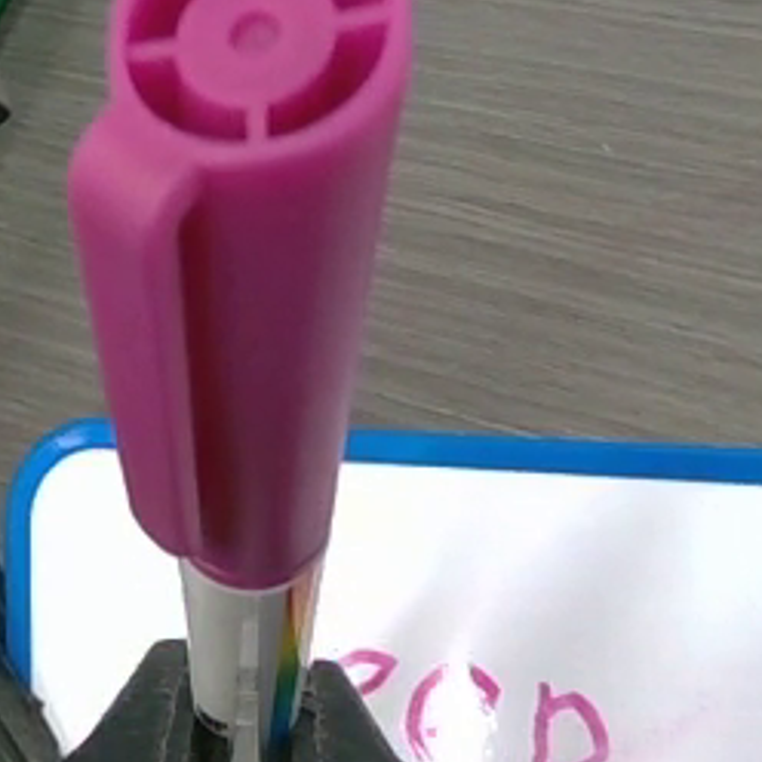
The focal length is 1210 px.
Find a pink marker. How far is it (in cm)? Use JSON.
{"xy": [225, 179], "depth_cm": 5.0}
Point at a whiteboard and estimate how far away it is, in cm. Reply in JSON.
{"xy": [665, 662], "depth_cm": 20.3}
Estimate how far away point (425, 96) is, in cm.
41.2
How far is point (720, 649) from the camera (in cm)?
20.0
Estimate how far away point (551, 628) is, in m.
0.21
